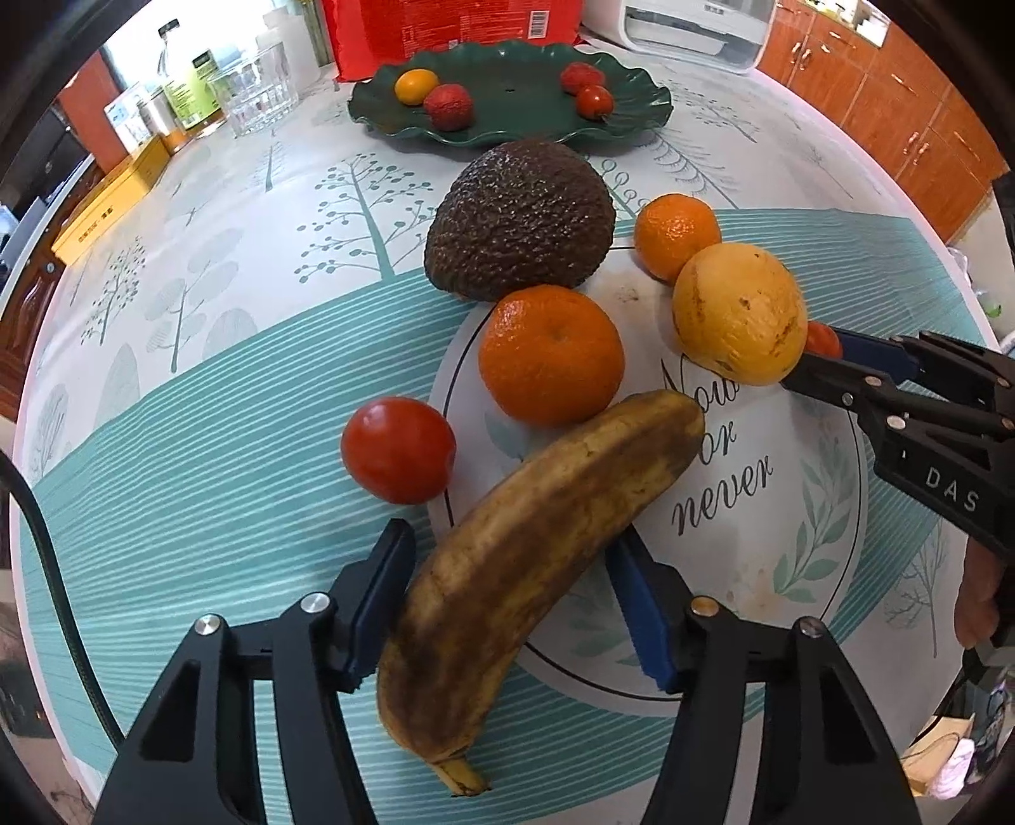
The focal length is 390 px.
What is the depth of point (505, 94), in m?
0.215
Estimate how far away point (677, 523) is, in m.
0.124
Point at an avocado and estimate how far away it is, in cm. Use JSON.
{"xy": [526, 216], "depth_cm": 10.9}
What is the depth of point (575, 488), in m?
0.095
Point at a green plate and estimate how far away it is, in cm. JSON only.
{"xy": [512, 104], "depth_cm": 20.9}
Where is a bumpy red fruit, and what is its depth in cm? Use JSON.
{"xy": [449, 104], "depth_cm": 17.4}
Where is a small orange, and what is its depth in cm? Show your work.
Location: (551, 350)
Endpoints: (484, 333), (620, 382)
Size in pixels = sqrt((620 - 484)^2 + (382 - 333)^2) = 145 px
True size ≈ 4.3 cm
Depth = focal length * true size / size in pixels = 390 * 4.3 / 145 = 11.6 cm
